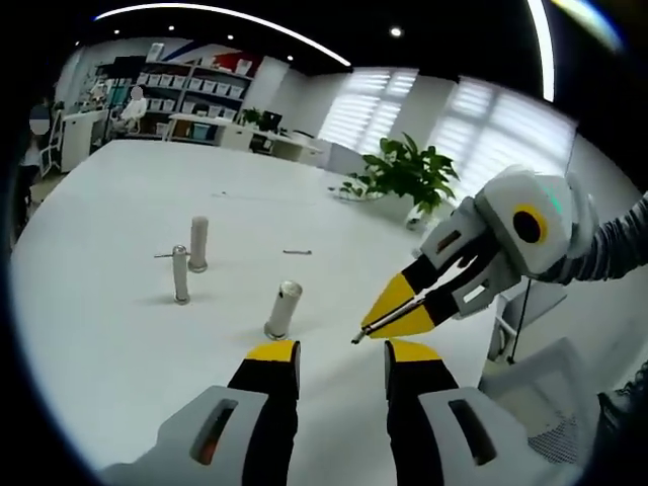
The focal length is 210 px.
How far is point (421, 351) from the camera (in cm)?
8.7

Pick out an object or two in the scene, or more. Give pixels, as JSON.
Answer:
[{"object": "held cotter pin", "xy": [362, 334]}]

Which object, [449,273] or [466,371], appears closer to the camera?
[466,371]

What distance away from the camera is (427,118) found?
2.368m

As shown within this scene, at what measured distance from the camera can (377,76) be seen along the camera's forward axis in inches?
119.20

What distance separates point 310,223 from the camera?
484 millimetres

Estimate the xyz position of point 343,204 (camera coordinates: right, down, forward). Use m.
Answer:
(0.023, -0.156, 0.754)

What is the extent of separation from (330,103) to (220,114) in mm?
2434

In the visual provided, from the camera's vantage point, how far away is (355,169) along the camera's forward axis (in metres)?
1.518

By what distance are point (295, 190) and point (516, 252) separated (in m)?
0.624

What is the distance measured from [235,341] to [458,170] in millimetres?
2725

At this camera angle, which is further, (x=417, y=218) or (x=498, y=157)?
(x=498, y=157)

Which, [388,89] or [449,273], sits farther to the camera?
[388,89]

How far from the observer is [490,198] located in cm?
11.6

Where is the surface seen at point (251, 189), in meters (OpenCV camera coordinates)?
(-0.224, -0.152, 0.514)

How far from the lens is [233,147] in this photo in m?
2.246

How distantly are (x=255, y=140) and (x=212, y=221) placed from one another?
367.8 centimetres

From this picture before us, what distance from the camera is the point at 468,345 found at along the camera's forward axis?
0.311 metres
